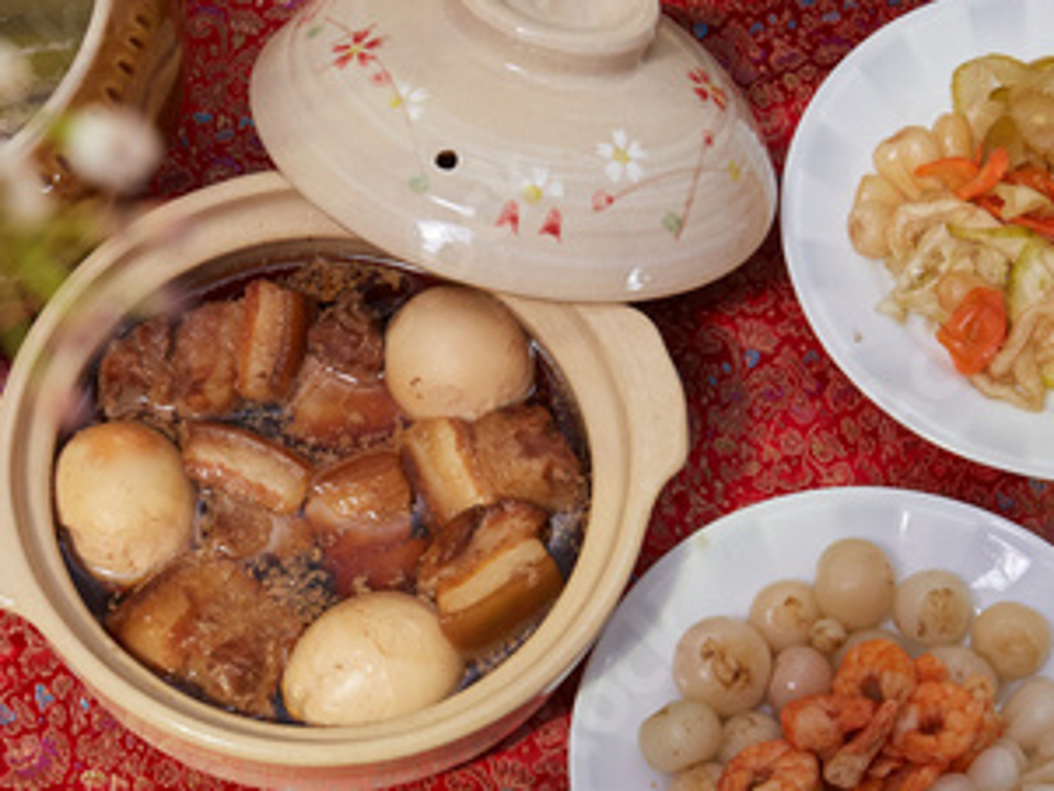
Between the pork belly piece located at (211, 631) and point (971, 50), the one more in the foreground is the pork belly piece located at (211, 631).
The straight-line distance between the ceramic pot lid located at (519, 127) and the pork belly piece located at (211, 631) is 190 mm.
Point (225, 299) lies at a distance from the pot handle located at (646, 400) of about 154 mm.
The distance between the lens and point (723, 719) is 852 mm.
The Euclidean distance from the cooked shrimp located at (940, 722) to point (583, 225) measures 197 mm.
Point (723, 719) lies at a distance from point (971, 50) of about 280 mm.
